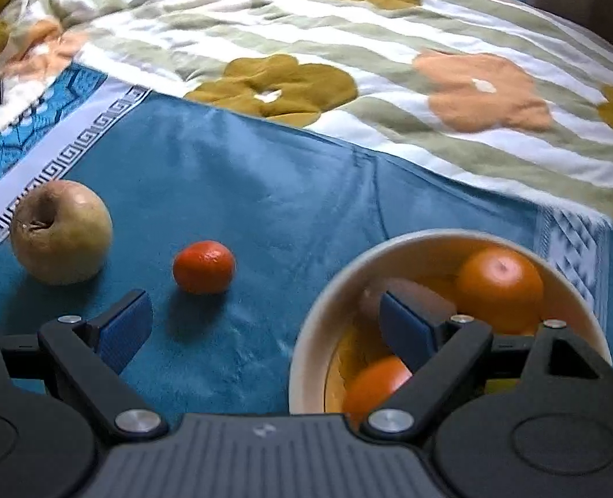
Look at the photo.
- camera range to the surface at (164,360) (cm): 25.3
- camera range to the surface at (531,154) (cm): 64.8
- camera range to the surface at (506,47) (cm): 82.0
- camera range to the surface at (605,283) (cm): 28.4
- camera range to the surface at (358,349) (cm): 25.5
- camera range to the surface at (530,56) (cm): 80.6
